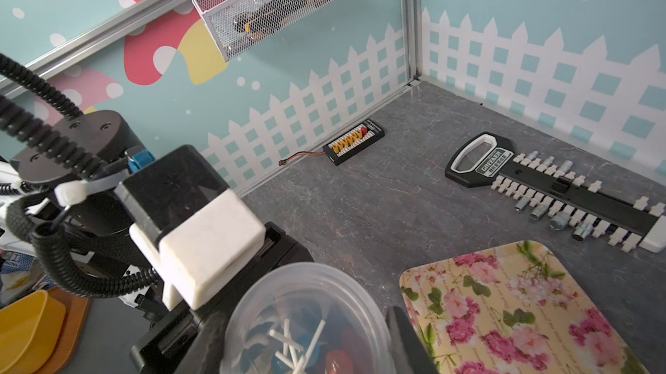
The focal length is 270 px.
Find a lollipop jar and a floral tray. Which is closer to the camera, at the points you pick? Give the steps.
Lollipop jar: at (303, 286), depth ~ 9.4 cm
Floral tray: at (536, 363), depth ~ 33.0 cm
Compare the depths: 9.4 < 33.0
Answer: lollipop jar
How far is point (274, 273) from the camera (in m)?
0.09
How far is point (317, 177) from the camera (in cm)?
66.7
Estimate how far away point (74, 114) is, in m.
0.18
